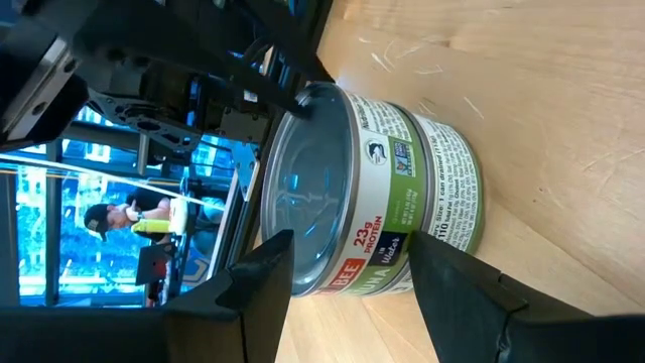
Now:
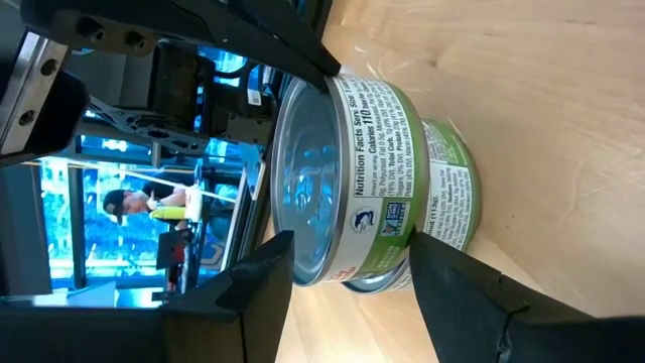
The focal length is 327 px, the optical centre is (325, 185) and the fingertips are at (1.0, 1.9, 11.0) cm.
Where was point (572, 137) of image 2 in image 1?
[608, 98]
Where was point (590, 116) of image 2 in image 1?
[627, 74]
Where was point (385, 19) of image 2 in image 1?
[391, 7]
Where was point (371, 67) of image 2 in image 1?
[376, 55]
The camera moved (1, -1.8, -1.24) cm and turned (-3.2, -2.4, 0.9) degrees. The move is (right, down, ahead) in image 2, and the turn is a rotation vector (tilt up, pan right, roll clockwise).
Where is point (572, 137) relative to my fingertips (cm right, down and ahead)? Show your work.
Match in image 1: (608, 98)
Lens distortion: small
Without the rotation = (608, 98) rotated by (3.2, 2.4, -0.9) degrees = (637, 69)
Disparity in y = 69 - 137 = -68 px
Pixels from centre = 69 - 185 = -116 px
Depth = (focal length * move down - pixels from centre * move ahead) / disparity = (327 * (-1.8) - (-116) * (-1.24)) / (-68) = (-588.6 - 143.84) / (-68) = -732.44 / (-68) = 10.8 cm
Right of the camera = (x - centre x) * depth / focal length = (572 - 325) * 10.8 / 327 = 8.2 cm
Down from the camera = (y - centre y) * depth / focal length = (137 - 185) * 10.8 / 327 = -1.6 cm
Offset = (right, down, depth) - fingertips = (8.2, -1.6, 10.8) - (1.0, 1.9, 11.0) = (7.2, -3.5, -0.2) cm
Is that point where the fingertips would close? no
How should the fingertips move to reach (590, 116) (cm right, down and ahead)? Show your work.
Match in image 1: (627, 74)
Lens distortion: small
Without the rotation = (627, 74) rotated by (3.2, 2.4, -0.9) degrees = (658, 43)
Disparity in y = 43 - 116 = -73 px
Pixels from centre = 43 - 185 = -142 px
Depth = (focal length * move down - pixels from centre * move ahead) / disparity = (327 * (-1.8) - (-142) * (-1.24)) / (-73) = (-588.6 - 176.08) / (-73) = -764.68 / (-73) = 10.5 cm
Right of the camera = (x - centre x) * depth / focal length = (590 - 325) * 10.5 / 327 = 8.5 cm
Down from the camera = (y - centre y) * depth / focal length = (116 - 185) * 10.5 / 327 = -2.2 cm
Offset = (right, down, depth) - fingertips = (8.5, -2.2, 10.5) - (1.0, 1.9, 11.0) = (7.5, -4.1, -0.5) cm
Is that point where the fingertips would close? no
